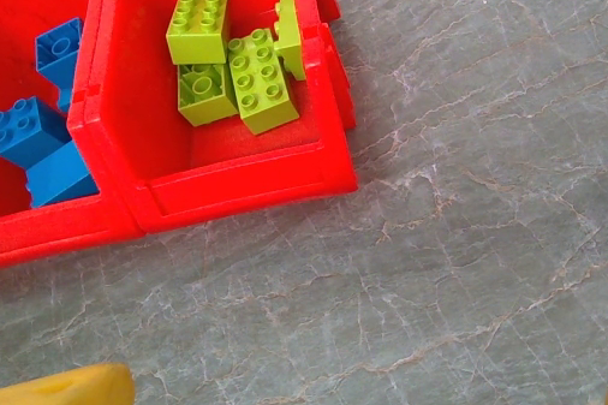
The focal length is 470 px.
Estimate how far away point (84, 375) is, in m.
0.08
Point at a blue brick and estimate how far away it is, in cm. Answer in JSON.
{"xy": [30, 131], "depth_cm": 28.7}
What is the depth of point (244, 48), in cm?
29.8
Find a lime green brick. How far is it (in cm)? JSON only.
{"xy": [264, 103], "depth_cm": 28.0}
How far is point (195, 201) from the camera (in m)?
0.24
